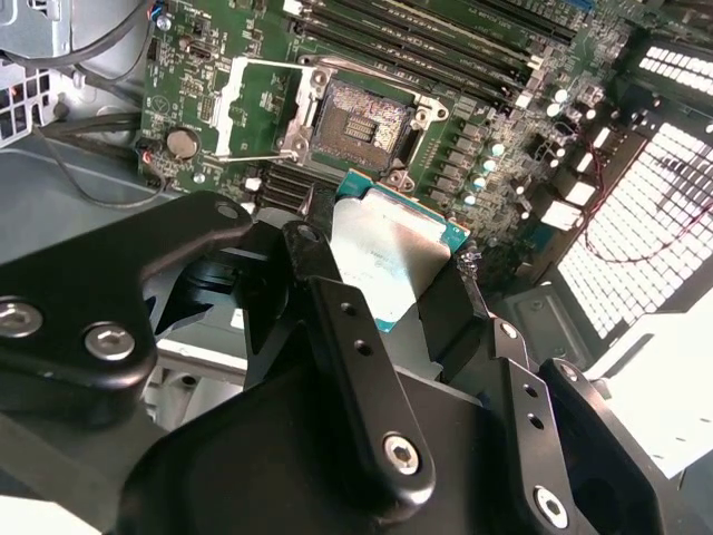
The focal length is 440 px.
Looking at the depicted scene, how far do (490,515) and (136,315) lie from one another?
0.063m

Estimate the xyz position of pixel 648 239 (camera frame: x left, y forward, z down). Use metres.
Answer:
(-0.164, 0.243, -0.014)

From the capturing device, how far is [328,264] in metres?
0.105

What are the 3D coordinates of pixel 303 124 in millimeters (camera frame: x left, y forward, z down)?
(34, 291, -93)

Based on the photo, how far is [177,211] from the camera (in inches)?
3.76

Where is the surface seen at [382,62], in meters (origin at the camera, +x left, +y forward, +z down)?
(-0.017, 0.273, -0.126)

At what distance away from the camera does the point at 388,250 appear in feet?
0.470

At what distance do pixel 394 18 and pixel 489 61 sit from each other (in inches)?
2.52

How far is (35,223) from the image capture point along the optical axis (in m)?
0.255

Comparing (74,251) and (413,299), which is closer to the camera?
(74,251)

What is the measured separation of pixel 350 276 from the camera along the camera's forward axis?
0.477ft

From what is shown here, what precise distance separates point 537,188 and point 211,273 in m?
0.277

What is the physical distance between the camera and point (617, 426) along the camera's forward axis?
0.316 feet

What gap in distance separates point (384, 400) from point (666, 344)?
0.222 m

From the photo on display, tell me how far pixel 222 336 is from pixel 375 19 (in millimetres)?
202

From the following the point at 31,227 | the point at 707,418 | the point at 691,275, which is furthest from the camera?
the point at 707,418

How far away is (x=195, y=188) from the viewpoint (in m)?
0.329

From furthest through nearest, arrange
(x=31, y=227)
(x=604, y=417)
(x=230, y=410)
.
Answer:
(x=31, y=227) → (x=604, y=417) → (x=230, y=410)

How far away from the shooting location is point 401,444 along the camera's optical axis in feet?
0.210

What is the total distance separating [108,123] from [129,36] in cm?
6.3

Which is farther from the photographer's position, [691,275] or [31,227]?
[31,227]

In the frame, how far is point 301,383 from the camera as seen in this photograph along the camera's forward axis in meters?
0.076

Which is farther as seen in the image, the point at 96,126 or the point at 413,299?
the point at 96,126
